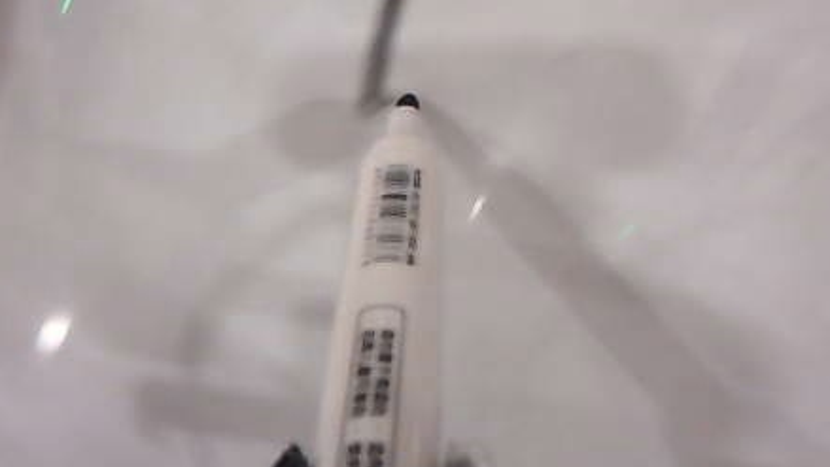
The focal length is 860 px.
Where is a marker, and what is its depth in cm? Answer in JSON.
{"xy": [380, 418], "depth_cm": 10.0}
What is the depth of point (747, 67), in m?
0.154
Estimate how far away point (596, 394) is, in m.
0.202
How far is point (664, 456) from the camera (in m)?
0.206
